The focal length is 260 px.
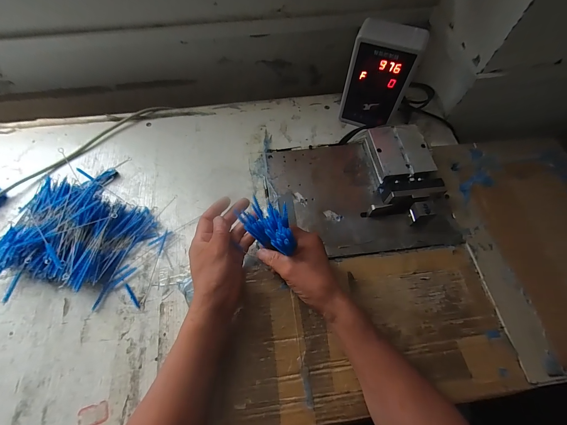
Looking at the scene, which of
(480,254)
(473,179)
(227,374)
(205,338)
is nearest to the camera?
(205,338)

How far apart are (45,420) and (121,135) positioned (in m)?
0.484

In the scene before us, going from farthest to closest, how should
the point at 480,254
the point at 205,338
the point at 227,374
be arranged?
the point at 480,254
the point at 227,374
the point at 205,338

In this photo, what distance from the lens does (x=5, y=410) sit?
1.112ft

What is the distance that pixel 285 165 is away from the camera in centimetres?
51.0

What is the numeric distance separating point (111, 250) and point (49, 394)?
199 mm

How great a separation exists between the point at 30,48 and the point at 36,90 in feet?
0.375

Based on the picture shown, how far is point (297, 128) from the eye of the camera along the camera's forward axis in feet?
1.862

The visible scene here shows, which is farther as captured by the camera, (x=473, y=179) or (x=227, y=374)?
(x=473, y=179)

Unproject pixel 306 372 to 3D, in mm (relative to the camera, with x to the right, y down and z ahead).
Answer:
(31, 221, 361)

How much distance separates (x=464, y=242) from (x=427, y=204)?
97 mm

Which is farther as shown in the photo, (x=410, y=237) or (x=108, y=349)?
(x=410, y=237)

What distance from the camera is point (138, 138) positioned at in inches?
21.83

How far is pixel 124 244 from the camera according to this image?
0.433 m

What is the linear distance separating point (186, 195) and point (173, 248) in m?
0.106

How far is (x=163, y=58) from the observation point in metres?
0.609

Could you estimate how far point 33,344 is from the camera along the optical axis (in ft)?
1.234

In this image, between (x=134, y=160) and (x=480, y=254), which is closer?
(x=480, y=254)

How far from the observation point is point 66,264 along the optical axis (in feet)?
1.265

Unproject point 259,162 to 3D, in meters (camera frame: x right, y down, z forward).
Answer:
(-0.048, -0.101, 0.523)

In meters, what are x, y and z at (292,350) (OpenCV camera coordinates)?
(0.013, 0.196, 0.372)

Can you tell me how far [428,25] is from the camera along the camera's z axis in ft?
1.905

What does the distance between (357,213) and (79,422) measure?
0.491 m
